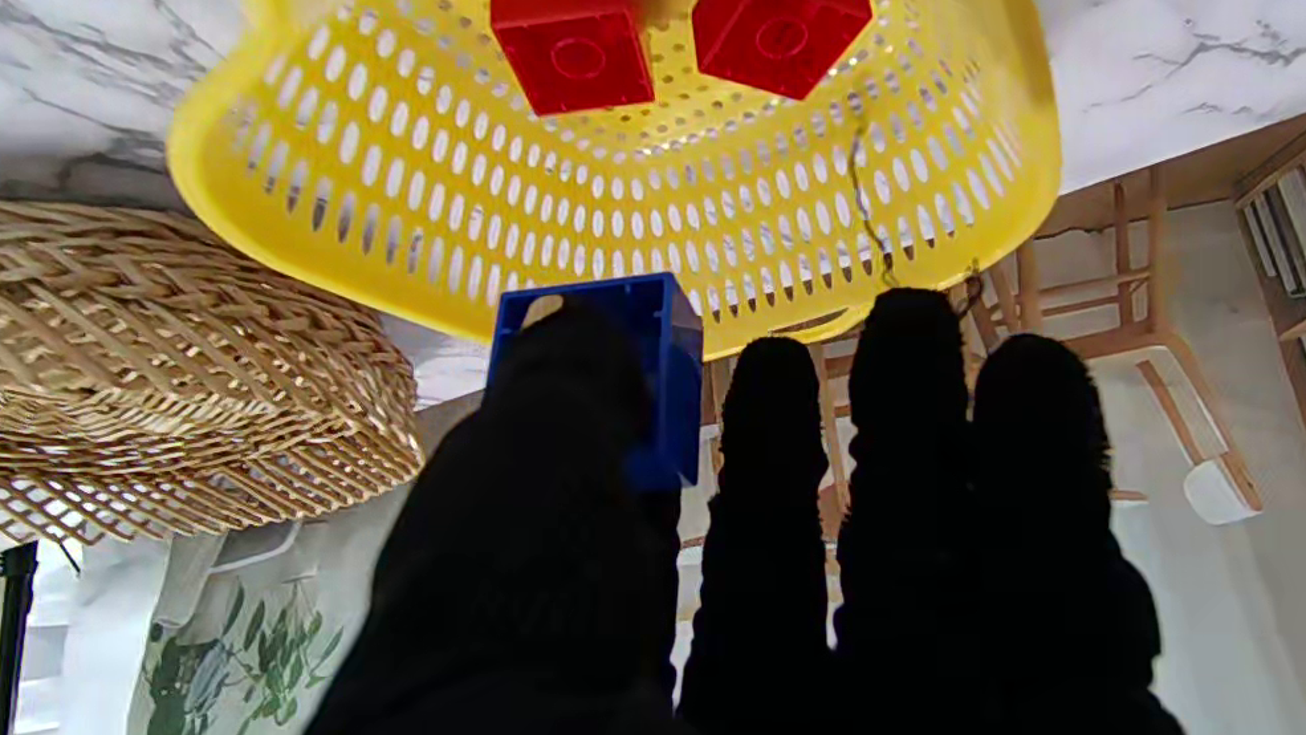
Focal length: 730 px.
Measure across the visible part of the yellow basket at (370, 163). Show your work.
Actual size ~ 15.8 cm
Edges: (178, 113), (1054, 113)
Size in pixels = 1054 - 178 = 876 px
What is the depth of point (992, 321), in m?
0.64
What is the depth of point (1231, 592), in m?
0.54
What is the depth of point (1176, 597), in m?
0.54
